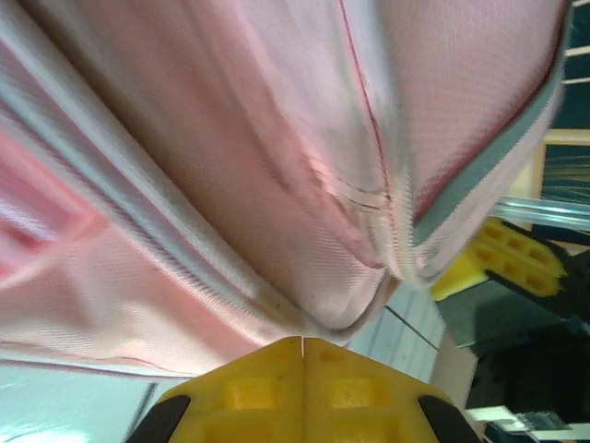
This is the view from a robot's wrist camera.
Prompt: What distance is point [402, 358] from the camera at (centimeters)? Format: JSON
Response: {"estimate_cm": 55.6}

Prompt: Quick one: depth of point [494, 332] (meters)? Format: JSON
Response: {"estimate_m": 0.183}

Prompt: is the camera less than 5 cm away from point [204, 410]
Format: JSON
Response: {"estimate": false}

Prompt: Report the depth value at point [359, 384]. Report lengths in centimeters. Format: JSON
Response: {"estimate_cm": 7.2}

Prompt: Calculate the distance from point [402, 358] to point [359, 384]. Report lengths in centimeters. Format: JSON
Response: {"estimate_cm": 53.7}

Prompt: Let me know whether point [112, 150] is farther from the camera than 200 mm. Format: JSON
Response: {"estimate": false}

